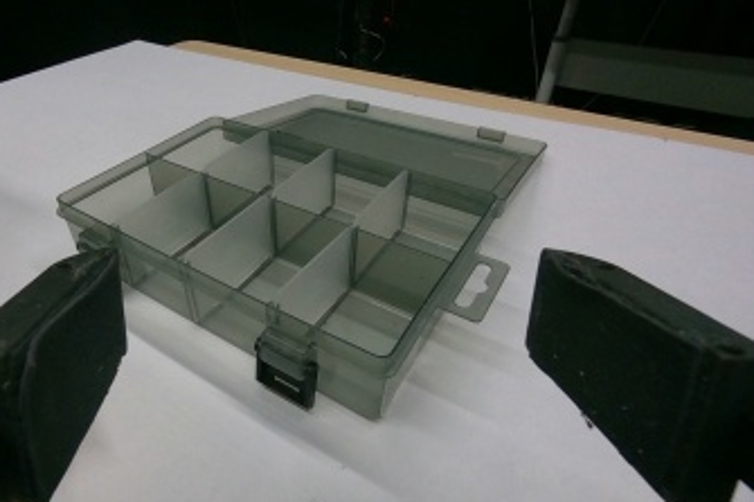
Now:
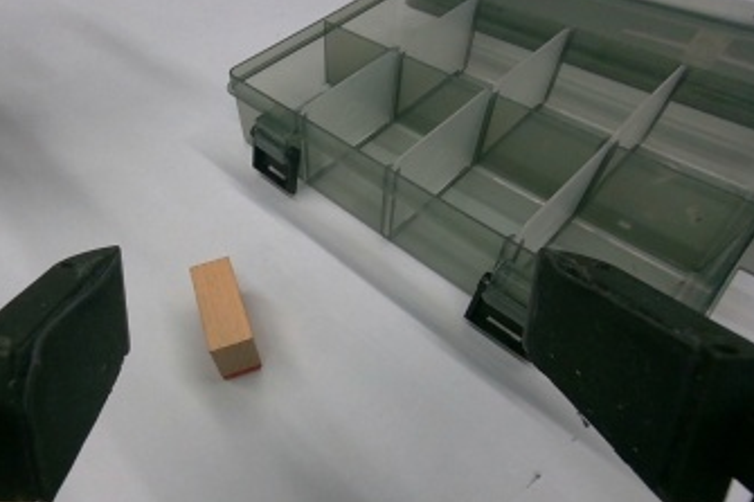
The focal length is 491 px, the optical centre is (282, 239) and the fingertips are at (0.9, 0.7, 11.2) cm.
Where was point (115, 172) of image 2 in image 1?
out of view
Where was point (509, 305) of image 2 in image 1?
[283, 362]
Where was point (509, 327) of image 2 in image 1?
[291, 382]
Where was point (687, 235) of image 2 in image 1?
[419, 290]
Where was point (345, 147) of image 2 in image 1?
[149, 250]
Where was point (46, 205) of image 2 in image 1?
out of view
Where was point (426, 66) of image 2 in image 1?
[225, 183]
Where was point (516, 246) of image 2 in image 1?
[274, 310]
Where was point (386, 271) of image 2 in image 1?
[195, 352]
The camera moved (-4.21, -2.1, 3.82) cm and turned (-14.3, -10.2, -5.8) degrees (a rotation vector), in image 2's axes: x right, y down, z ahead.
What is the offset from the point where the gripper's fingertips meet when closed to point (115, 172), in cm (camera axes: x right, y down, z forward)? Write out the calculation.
Match in image 1: out of view, so can't triangulate
Depth by eye ≈ 25.1 cm
Right of the camera = (x - centre x) × depth / focal length = (115 - 282) × 25.1 / 491 = -8.5 cm
Down from the camera = (y - centre y) × depth / focal length = (172 - 239) × 25.1 / 491 = -3.4 cm
Offset = (right, down, depth) - fingertips = (-8.5, -3.4, 25.1) - (0.9, 0.7, 11.2) = (-9.4, -4.1, 13.9) cm
Between the fingers? no
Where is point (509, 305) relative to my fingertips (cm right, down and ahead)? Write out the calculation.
Match in image 1: (283, 362)
Lens distortion: small
Without the rotation = (283, 362) rotated by (14.3, 10.2, 5.8) degrees = (364, 242)
Shift in x = 364 - 509 = -145 px
Pixels from centre = 364 - 282 = 82 px
Depth = (focal length × move right - pixels from centre × move ahead) / shift = (491 × (-4.21) - 82 × 3.82) / (-145) = (-2067.11 - 313.24) / (-145) = -2380.35 / (-145) = 16.4 cm
Right of the camera = (x - centre x) × depth / focal length = (509 - 282) × 16.4 / 491 = 7.6 cm
Down from the camera = (y - centre y) × depth / focal length = (305 - 239) × 16.4 / 491 = 2.2 cm
Offset = (right, down, depth) - fingertips = (7.6, 2.2, 16.4) - (0.9, 0.7, 11.2) = (6.7, 1.5, 5.2) cm
Between the fingers? no
